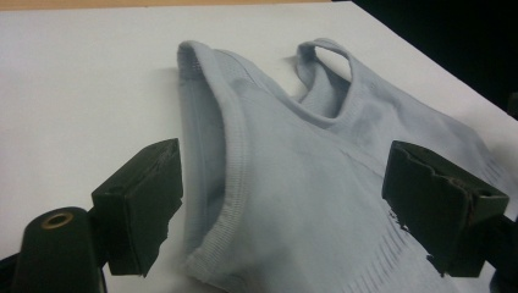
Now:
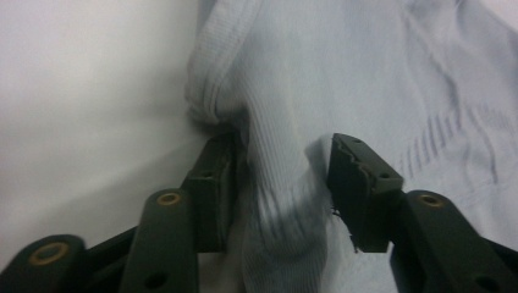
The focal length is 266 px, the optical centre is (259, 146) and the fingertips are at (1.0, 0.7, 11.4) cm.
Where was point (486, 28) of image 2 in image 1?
[424, 120]
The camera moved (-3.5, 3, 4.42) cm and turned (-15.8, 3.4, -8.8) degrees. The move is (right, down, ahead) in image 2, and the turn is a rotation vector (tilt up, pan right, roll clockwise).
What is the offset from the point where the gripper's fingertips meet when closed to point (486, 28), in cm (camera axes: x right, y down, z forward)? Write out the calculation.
In image 1: (424, 120)
Lens distortion: small
Corrected for the turn = (424, 120) rotated by (15.8, -3.4, 8.8) degrees = (419, 70)
Parallax in x = 419 − 486 = -67 px
Pixels from centre = 419 − 259 = 160 px
Depth = (focal length × move right − pixels from centre × move ahead) / parallax = (266 × (-3.5) − 160 × 4.42) / (-67) = (-931 − 707.2) / (-67) = -1638.2 / (-67) = 24.5 cm
Right of the camera ≈ 21.2 cm
Down from the camera ≈ -11.0 cm
Offset = (right, down, depth) − fingertips = (21.2, -11.0, 24.5) − (1.0, 0.7, 11.4) = (20.2, -11.7, 13.1) cm
Is that point where the fingertips would close? no
